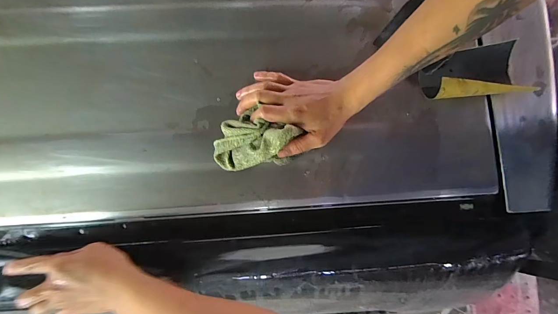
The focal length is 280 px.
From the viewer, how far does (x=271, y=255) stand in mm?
406

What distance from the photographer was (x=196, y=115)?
0.424 m

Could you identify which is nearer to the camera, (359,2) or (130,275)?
(130,275)

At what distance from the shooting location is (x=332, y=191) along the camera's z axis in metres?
0.416

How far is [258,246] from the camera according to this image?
405mm

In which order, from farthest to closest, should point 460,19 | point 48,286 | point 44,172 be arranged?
1. point 44,172
2. point 48,286
3. point 460,19

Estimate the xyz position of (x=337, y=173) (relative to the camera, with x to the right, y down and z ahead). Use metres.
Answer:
(0.088, 0.025, 0.417)

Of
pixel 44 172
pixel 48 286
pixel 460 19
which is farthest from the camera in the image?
pixel 44 172

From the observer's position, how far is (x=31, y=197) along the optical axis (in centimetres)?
41.0

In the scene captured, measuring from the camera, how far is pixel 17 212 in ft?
1.344

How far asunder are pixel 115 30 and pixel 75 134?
0.166m

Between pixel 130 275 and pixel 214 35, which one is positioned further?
pixel 214 35

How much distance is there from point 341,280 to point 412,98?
1.012 ft

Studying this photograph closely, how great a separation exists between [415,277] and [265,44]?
1.475 ft

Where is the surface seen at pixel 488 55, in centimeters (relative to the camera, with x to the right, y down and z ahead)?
(30.9, -14.9, 41.1)

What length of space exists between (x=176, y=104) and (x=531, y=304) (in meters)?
1.450

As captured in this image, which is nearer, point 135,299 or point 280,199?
point 135,299

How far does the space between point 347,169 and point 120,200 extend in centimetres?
33.2

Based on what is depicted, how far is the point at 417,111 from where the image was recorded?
42.6 cm

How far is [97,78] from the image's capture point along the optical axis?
1.401 ft

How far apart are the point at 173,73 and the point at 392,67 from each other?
1.023 ft

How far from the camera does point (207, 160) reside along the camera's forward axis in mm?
415

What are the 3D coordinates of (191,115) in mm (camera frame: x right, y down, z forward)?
(-130, -62, 424)
